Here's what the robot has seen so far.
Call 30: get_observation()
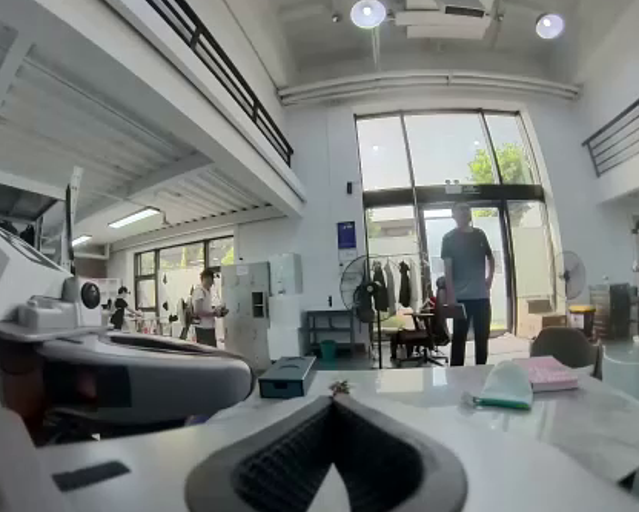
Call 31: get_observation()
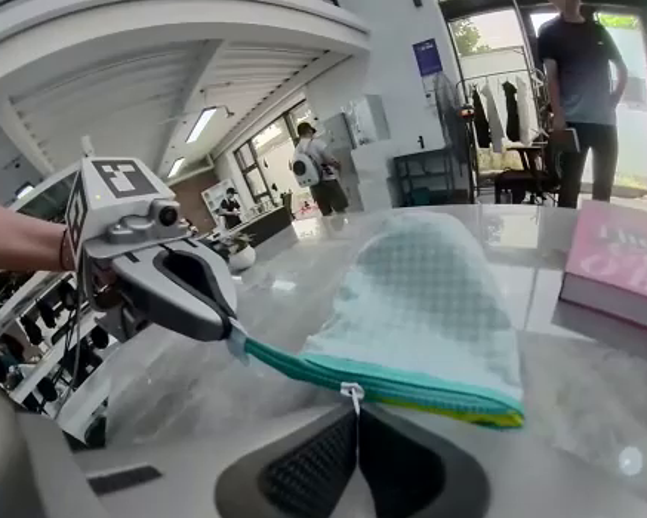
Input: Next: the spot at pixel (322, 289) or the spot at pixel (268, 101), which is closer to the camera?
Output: the spot at pixel (322, 289)
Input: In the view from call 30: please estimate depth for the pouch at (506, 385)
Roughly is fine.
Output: 0.5 m
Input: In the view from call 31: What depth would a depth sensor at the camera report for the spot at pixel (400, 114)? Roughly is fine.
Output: 2.7 m
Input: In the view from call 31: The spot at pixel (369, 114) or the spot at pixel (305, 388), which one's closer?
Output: the spot at pixel (305, 388)
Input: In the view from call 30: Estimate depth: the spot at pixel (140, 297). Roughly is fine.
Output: 4.8 m
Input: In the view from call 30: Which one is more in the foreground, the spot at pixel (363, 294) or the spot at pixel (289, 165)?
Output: the spot at pixel (363, 294)
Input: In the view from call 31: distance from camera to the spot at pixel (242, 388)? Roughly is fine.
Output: 0.2 m
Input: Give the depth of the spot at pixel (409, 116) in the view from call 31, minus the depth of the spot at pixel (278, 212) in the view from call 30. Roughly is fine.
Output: -1.3 m
